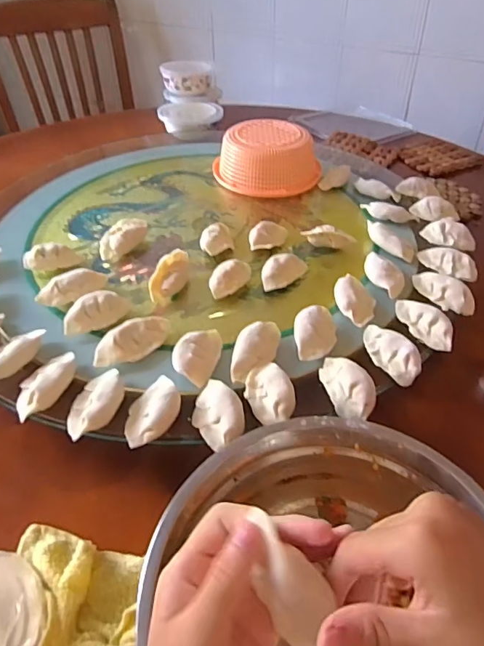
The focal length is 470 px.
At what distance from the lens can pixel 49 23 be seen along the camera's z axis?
133.8 cm

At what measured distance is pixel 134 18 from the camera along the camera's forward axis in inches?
57.95

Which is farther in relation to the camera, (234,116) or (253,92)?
(253,92)

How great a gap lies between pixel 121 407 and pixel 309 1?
125.8cm

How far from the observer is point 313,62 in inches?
51.21

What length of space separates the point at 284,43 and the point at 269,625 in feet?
4.688

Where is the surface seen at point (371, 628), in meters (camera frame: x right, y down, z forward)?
(0.055, 0.129, 0.203)

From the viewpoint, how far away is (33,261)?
0.563 meters

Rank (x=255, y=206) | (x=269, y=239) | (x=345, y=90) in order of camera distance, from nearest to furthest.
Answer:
(x=269, y=239)
(x=255, y=206)
(x=345, y=90)

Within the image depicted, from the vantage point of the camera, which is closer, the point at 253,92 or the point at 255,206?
the point at 255,206

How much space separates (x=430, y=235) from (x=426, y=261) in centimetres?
5.7

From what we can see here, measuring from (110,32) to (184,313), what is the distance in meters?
1.260

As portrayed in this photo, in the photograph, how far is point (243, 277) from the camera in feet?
1.769

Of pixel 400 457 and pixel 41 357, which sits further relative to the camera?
pixel 41 357

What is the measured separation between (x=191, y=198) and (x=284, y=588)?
0.576 meters

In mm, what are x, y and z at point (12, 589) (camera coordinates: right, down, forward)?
(-158, 184, 342)

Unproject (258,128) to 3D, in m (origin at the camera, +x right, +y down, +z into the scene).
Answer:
(0.026, -0.306, 0.730)

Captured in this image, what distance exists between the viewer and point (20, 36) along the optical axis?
1.326 meters

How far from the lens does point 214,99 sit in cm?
101.9

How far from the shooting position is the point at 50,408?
41.9cm

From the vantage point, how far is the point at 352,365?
0.432 meters

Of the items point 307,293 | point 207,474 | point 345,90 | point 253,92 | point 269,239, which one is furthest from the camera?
point 253,92

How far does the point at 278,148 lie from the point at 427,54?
76.3cm
